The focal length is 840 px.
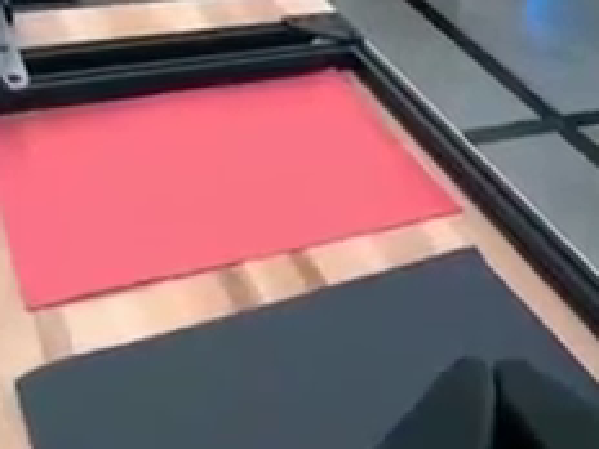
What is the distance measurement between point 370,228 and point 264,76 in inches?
9.28

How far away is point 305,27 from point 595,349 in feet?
1.475

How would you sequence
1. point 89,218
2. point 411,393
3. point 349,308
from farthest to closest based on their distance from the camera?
point 89,218 > point 349,308 > point 411,393

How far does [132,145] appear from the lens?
2.220 ft

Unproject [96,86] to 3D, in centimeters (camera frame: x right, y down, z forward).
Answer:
(-16.3, -11.3, 72.5)

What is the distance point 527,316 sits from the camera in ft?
1.738

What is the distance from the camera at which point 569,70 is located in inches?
101.00

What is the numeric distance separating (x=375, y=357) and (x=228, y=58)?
0.373 meters

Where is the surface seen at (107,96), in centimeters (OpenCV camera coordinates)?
(-15.6, -10.6, 73.1)

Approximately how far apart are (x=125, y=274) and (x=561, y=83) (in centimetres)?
220.0

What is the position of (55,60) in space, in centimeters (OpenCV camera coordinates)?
(-20.3, -13.9, 75.3)

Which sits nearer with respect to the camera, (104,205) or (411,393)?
(411,393)

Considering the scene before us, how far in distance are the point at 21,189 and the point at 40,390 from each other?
0.197m

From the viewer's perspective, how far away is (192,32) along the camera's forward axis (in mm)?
802

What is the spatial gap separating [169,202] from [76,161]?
0.088 meters

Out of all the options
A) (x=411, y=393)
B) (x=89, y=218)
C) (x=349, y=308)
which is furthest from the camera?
(x=89, y=218)

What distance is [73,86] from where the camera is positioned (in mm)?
717

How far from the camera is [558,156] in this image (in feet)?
7.096

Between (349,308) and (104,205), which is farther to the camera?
(104,205)

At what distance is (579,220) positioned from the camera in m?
1.931

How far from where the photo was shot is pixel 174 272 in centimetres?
55.7

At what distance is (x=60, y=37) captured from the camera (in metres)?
0.789
